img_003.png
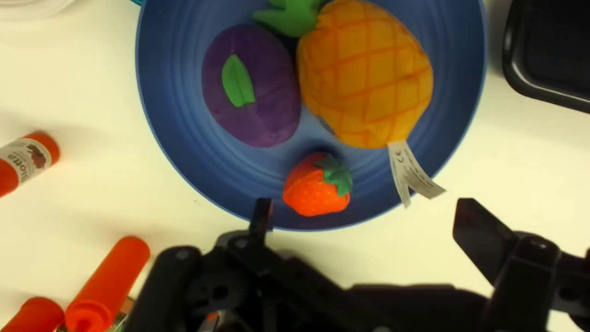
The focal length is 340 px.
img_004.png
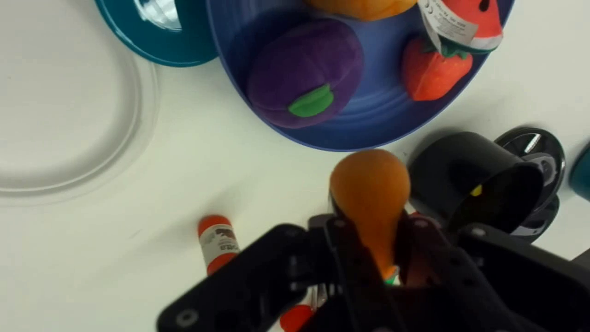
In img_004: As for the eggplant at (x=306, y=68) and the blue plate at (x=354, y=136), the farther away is the blue plate.
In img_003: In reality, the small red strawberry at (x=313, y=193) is 0.052 m wide.
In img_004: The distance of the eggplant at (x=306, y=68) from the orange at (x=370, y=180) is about 0.101 m.
